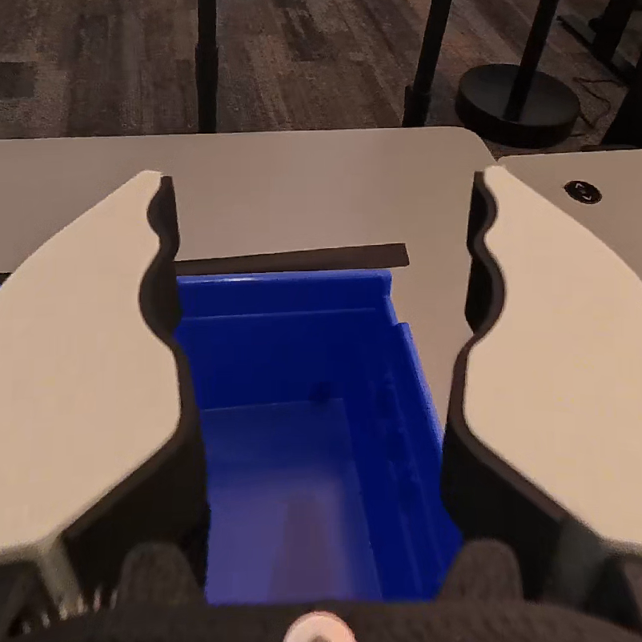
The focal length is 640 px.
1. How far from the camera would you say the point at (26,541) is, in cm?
It's roughly 6.8 cm from the lens.
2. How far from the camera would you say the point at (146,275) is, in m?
It's 0.097 m away.
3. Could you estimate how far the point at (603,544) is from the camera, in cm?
The camera is 6.6 cm from the point at (603,544).
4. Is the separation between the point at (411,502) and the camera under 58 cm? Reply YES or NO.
YES
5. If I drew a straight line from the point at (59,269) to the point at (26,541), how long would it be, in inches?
Straight line: 1.7 in.
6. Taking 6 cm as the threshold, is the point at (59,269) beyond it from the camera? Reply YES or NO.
YES
